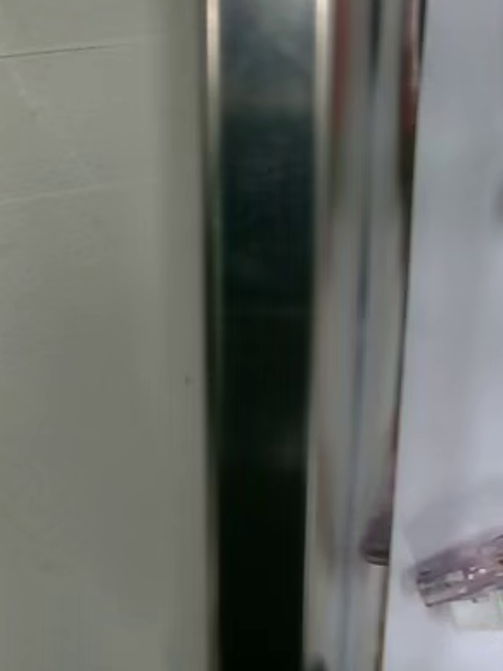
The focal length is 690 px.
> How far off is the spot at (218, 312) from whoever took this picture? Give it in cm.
7.1 centimetres
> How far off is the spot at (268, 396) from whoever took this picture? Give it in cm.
7.2 centimetres
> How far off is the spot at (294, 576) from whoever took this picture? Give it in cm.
7.6 centimetres
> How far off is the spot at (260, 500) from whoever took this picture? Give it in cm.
7.5 centimetres
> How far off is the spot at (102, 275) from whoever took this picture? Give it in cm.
9.9 centimetres
